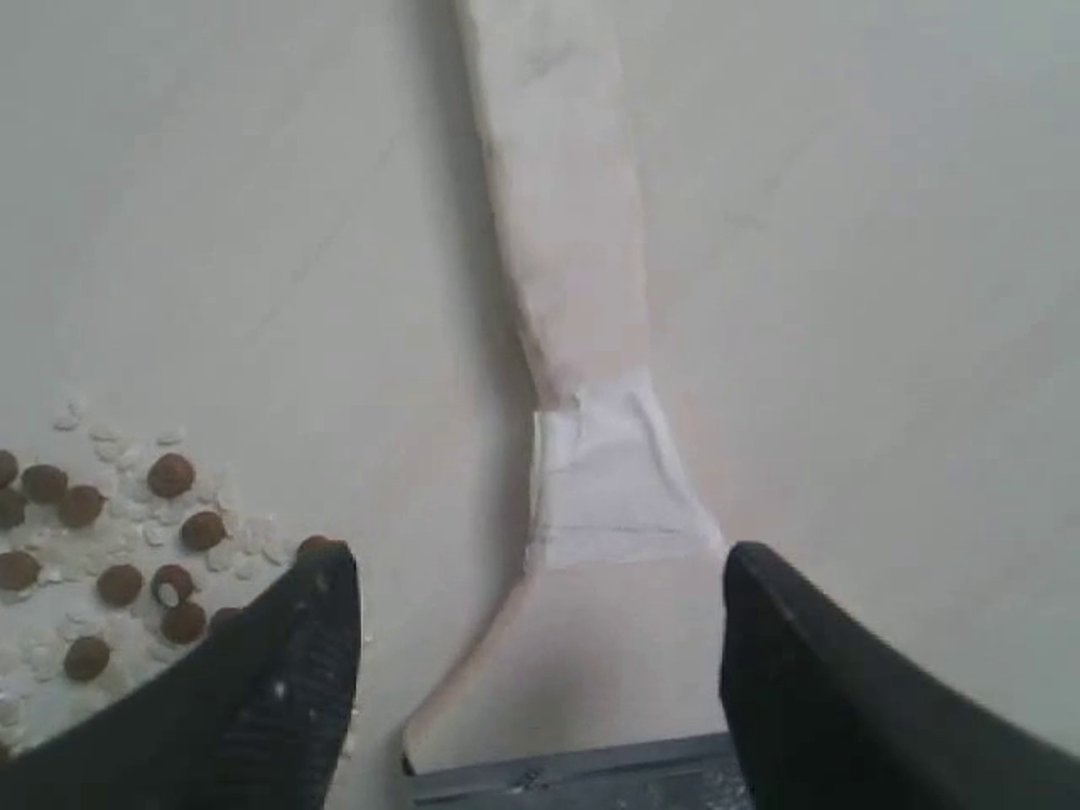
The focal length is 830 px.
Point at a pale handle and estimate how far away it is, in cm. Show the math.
Pixel: (545, 71)
Endpoints: (493, 206), (636, 181)
Size in the image = √((636 − 493)² + (206 − 181)²) = 145 px
Actual size ≈ 2.7 cm
Depth = focal length × actual size ÷ size in the image = 830 × 2.7 ÷ 145 = 15.5 cm
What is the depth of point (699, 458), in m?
0.164
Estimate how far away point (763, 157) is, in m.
0.157
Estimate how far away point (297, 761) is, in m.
0.093
